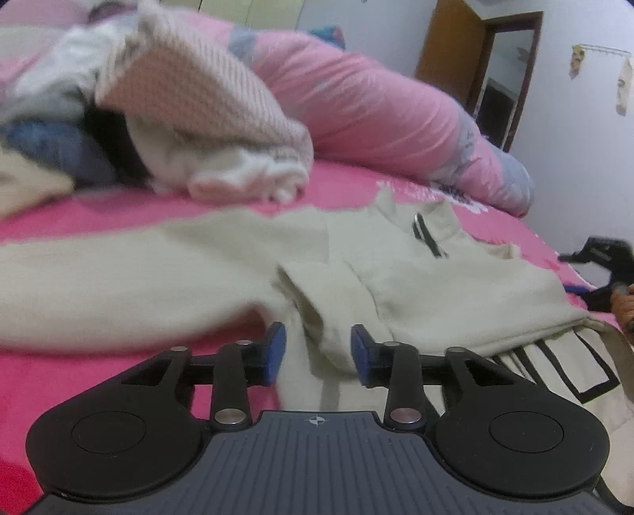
Question: How far does the cream zip-neck sweater at [416, 285] lie from the point of view of this shot in m?
Answer: 0.290 metres

Question: What's the depth to the pink bedspread at [79, 210] in m?
Answer: 0.294 metres

Question: Can you tell how far the doorway at [499, 79] is from the camera in m?
Answer: 2.017 metres

Question: What's the depth to the pink knitted sweater at [198, 99] in m?
Answer: 0.316 metres

Question: How far does pixel [218, 32] sit from pixel [109, 133] in m?
Answer: 0.357 metres

